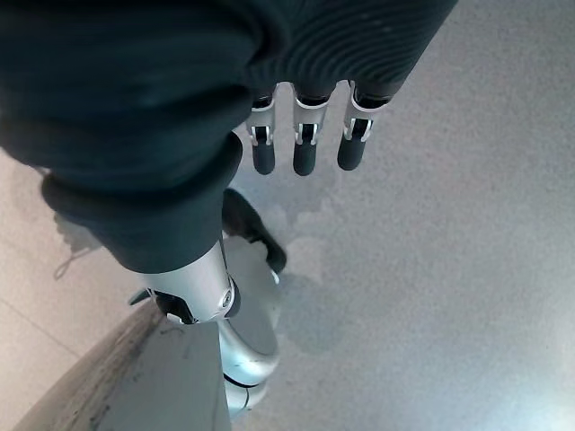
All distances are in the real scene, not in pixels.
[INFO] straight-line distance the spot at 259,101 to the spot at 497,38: 55.3 centimeters
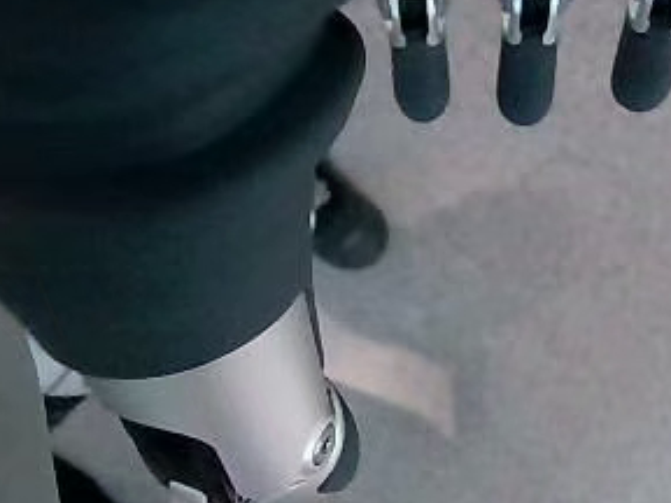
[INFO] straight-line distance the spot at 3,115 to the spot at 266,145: 2.5 centimeters
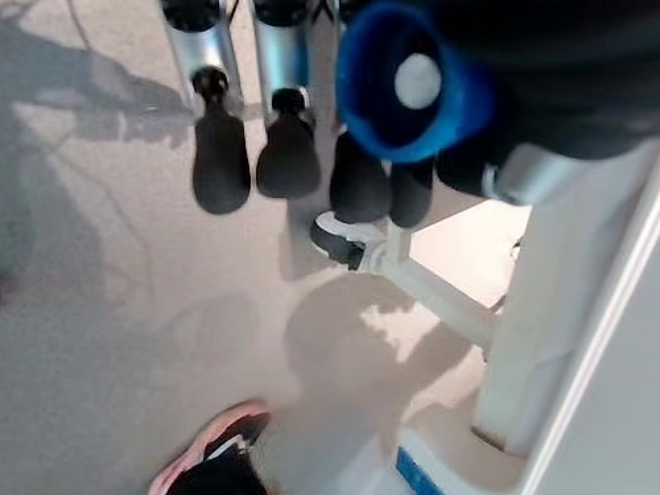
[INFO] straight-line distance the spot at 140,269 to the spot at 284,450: 61.9 centimeters
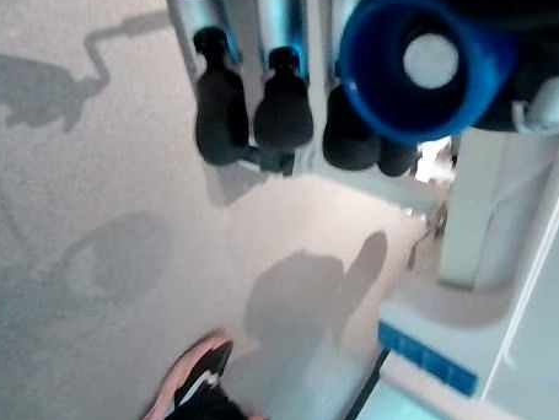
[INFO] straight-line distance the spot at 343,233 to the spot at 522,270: 85.5 centimeters
